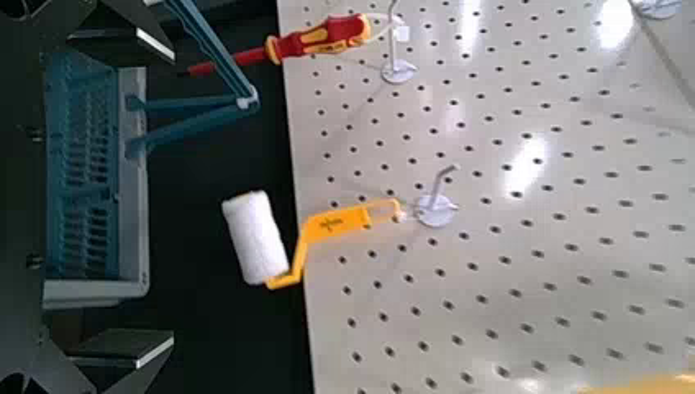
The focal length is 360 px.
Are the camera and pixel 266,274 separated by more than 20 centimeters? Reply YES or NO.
YES

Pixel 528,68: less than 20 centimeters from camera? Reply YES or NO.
NO

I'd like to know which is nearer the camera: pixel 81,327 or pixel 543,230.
pixel 543,230

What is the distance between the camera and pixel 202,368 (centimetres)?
33.8

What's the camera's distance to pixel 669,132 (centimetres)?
32.8

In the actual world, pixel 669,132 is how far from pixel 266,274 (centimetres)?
39.5

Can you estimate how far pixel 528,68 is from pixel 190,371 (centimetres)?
46.4

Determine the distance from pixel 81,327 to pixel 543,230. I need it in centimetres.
47.9

